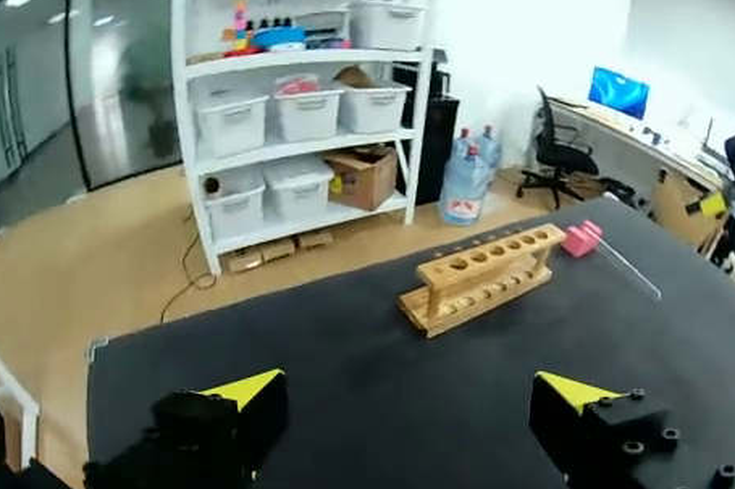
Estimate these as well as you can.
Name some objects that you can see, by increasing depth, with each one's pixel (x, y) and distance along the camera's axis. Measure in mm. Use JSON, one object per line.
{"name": "wooden test tube rack", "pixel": [462, 286], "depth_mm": 448}
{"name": "pink plastic block", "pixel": [577, 241], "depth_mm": 562}
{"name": "white plastic storage bin", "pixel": [230, 123], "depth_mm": 1181}
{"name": "white plastic storage bin", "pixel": [373, 25], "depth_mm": 1243}
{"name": "white plastic storage bin", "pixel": [314, 115], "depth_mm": 1362}
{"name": "white plastic storage bin", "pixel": [233, 199], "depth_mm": 1383}
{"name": "white plastic storage bin", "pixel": [380, 108], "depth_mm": 1504}
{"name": "white plastic storage bin", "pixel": [298, 186], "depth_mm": 1524}
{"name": "brown cardboard box", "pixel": [241, 260], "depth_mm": 1582}
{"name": "brown cardboard box", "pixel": [273, 250], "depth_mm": 1654}
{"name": "brown cardboard box", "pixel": [364, 178], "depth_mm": 1690}
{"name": "brown cardboard box", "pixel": [319, 238], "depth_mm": 1772}
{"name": "large blue water bottle", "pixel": [466, 178], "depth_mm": 1907}
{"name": "black office chair", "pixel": [564, 160], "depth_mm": 2169}
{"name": "white desk", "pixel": [614, 123], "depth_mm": 2262}
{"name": "computer monitor", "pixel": [613, 89], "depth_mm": 2303}
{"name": "large blue water bottle", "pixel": [490, 150], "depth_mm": 2364}

